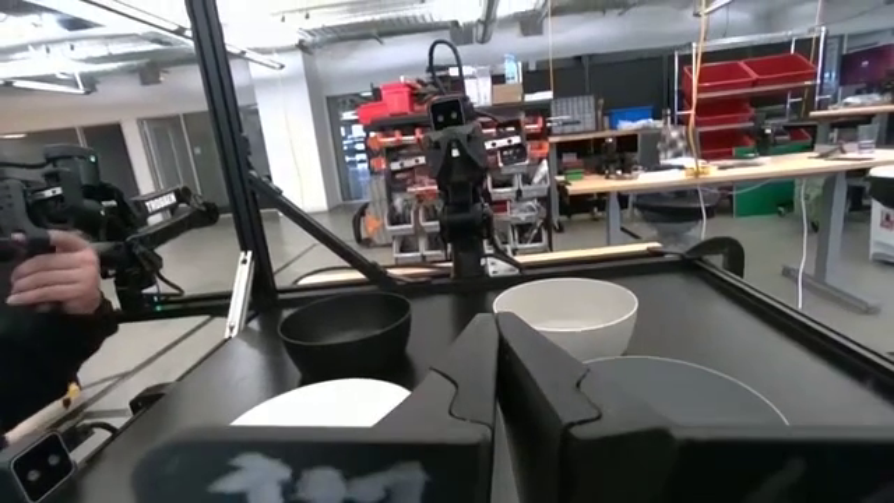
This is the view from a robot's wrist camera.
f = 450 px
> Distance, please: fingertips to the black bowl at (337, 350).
40.2 cm
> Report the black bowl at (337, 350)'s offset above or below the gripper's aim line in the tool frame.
down: 20.8 cm
